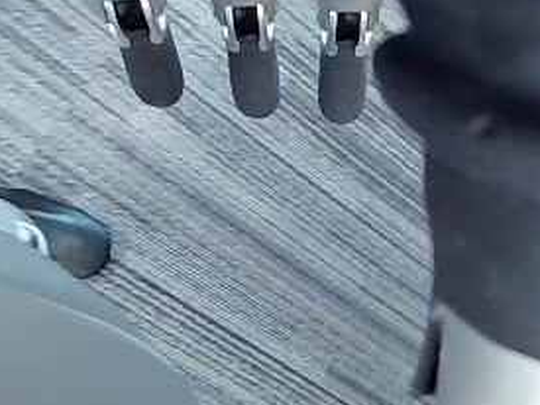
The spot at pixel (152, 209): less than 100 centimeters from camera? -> yes
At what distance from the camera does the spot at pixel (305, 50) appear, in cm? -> 64.7 centimeters
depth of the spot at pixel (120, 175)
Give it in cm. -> 59.7 centimeters
